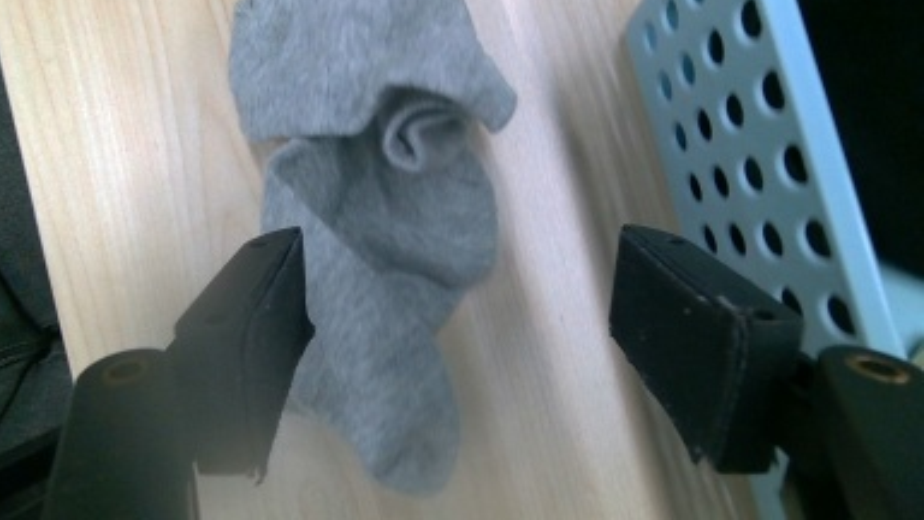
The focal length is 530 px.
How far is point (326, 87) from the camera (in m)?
0.157
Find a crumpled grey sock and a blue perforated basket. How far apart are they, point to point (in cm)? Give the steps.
Crumpled grey sock: at (386, 184), depth ≈ 16.8 cm
Blue perforated basket: at (747, 123), depth ≈ 11.3 cm
Difference across the image ≈ 8.2 cm
Depth difference = 16.8 - 11.3 = 5.5 cm
Total distance = √(difference across the image² + depth difference²) = √(8.2² + 5.5²) = 9.9 cm
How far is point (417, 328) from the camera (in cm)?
16.7
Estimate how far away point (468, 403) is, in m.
0.174
